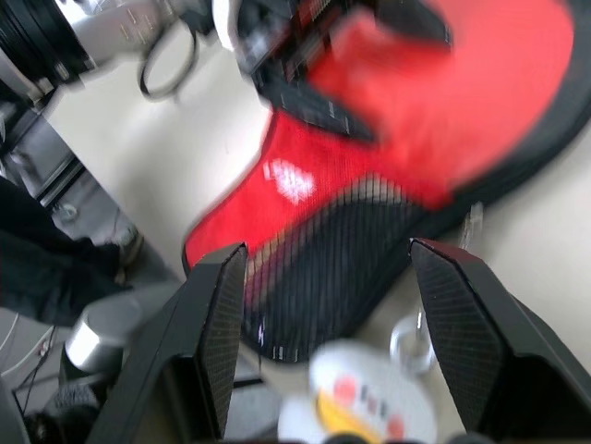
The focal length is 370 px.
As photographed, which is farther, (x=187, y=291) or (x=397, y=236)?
(x=397, y=236)

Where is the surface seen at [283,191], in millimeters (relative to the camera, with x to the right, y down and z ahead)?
(-4, -17, 205)

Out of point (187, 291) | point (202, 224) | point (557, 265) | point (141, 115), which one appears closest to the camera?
point (187, 291)

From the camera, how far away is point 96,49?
0.768 feet

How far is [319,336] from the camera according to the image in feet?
0.539

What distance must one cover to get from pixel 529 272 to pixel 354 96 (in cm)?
13.0

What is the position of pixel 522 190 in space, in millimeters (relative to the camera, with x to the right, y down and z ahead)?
(110, -15, 172)

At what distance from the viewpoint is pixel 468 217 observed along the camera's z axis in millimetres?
167

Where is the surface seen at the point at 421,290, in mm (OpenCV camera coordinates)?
(36, 19, 101)

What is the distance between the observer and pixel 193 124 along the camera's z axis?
0.310 m

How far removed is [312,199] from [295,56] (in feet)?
0.258

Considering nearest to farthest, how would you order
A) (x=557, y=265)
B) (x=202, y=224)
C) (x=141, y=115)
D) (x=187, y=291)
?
(x=187, y=291) < (x=557, y=265) < (x=202, y=224) < (x=141, y=115)

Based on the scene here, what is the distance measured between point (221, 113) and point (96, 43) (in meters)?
0.100

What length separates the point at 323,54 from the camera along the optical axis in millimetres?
216

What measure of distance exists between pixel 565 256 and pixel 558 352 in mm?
133

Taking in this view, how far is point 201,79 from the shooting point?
324 mm

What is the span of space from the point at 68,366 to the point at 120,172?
0.220 meters

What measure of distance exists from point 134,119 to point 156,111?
0.027m

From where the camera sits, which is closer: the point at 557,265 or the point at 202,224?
the point at 557,265

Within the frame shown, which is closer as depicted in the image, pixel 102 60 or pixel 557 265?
pixel 557 265

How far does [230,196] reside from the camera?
23.3 cm

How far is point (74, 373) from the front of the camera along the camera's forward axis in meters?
0.372

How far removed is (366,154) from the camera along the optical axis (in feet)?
0.636
